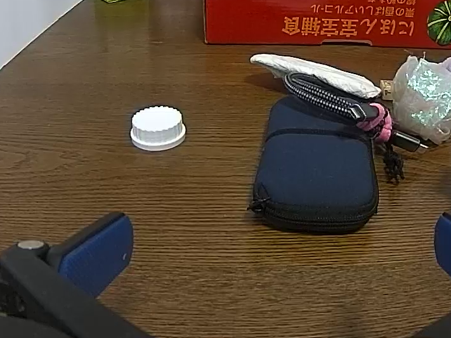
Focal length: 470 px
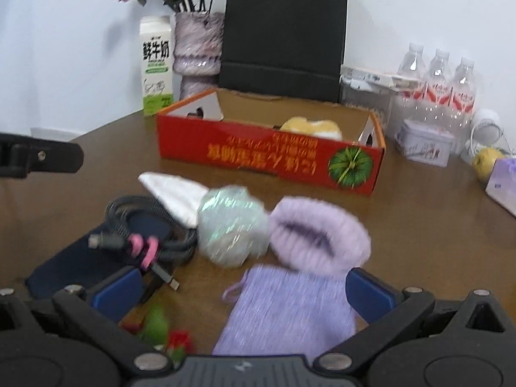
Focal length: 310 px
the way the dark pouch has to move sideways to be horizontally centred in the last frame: right.
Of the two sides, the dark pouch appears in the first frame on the right.
